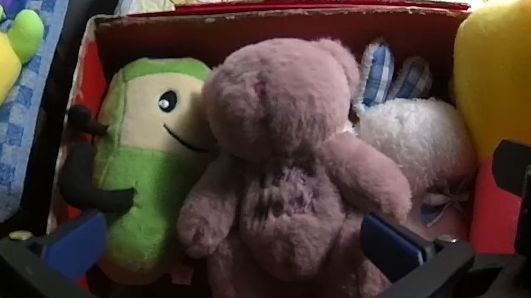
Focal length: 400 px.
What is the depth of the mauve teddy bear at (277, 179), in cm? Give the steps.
Actual size ≈ 9.0 cm
Edge pixels: (199, 179), (407, 181)
Apparent size = √((407 - 199)² + (181 - 179)²) = 208 px
Depth = focal length × actual size / apparent size = 400 × 9.0 / 208 = 17.3 cm
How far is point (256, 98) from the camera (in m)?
0.154
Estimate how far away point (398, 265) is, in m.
0.103
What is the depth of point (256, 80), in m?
0.157
